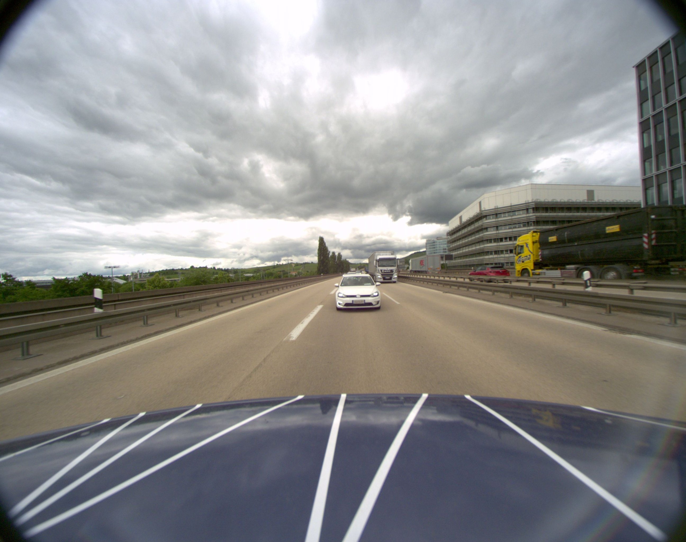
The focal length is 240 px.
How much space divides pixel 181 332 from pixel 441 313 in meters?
8.84

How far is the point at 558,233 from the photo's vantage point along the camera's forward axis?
1681 centimetres

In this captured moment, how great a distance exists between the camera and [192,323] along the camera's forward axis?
27.1 ft

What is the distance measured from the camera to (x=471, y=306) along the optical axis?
10.2m

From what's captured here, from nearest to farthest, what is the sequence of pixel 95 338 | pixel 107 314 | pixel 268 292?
pixel 95 338 → pixel 107 314 → pixel 268 292

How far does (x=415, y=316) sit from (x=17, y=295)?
7249cm

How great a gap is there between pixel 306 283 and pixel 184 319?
23.8 meters

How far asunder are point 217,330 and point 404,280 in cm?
2933

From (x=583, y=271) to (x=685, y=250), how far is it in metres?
5.53

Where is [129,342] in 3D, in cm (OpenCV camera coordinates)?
(-538, 172, 602)

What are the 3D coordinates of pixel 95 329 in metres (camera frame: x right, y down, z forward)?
(-5.69, 1.27, 5.51)

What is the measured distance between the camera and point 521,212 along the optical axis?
7974cm

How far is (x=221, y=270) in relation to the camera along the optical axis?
6810 centimetres

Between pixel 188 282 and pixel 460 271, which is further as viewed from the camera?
pixel 188 282

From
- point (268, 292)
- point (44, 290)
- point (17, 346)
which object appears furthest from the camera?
point (44, 290)

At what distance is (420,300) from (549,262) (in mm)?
11313

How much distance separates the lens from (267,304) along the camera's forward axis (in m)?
13.0

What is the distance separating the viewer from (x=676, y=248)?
33.6 ft

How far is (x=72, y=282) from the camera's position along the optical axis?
47261mm

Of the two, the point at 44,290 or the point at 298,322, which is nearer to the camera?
the point at 298,322

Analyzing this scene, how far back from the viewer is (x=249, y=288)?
17.0m

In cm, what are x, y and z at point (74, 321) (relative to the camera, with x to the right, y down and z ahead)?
(-701, 124, 626)

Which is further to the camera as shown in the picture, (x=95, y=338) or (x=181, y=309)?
(x=181, y=309)
